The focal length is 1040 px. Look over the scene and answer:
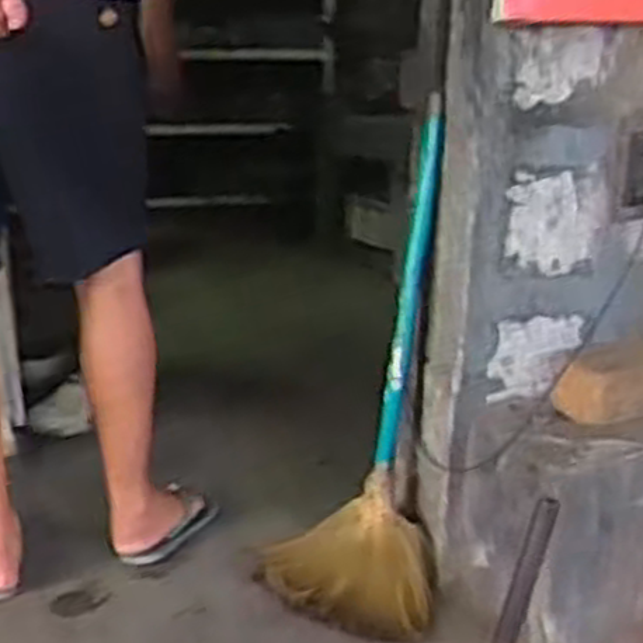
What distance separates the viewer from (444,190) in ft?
5.245

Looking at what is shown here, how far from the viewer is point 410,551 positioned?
1.625 m

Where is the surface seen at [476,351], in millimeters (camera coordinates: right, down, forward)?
(237, 49, 1621)

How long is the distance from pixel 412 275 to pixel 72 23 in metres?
0.654

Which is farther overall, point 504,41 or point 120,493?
point 120,493

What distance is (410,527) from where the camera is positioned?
1659mm

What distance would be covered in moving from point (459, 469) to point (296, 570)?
299 mm

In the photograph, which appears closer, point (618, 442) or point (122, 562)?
point (618, 442)

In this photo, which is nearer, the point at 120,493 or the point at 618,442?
the point at 618,442

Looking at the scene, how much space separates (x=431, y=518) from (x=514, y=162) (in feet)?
1.856

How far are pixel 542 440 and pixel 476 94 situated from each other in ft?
1.633

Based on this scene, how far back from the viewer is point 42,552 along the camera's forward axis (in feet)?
5.640

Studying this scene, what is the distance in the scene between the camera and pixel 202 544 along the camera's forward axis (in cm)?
177.9

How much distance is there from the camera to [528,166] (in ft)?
5.151

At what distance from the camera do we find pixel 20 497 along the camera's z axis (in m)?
2.205

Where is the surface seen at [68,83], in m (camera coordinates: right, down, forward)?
(-0.341, -0.315, 1.428)

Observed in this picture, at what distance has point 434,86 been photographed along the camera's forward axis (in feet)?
5.245

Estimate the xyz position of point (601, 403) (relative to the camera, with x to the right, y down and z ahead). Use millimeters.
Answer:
(406, 122, 1534)

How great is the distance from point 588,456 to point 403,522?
1.078 feet

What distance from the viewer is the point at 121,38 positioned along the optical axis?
1.451 m

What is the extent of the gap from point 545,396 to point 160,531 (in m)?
0.693
